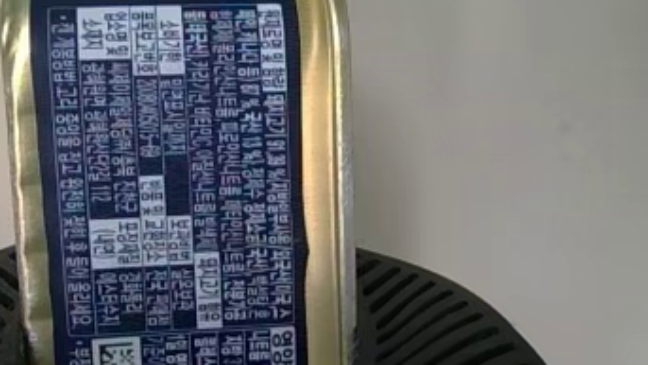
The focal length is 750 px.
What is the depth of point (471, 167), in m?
0.197
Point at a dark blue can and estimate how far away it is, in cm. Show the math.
Pixel: (165, 114)
Opposite edges: (20, 263), (351, 239)
Apparent size = √((351 - 20)² + (263 - 239)²) = 332 px
Physical size ≈ 4.5 cm
Distance from the camera = focal length × physical size / apparent size = 750 × 4.5 / 332 = 10.2 cm
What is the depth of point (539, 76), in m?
0.198
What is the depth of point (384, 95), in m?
0.190
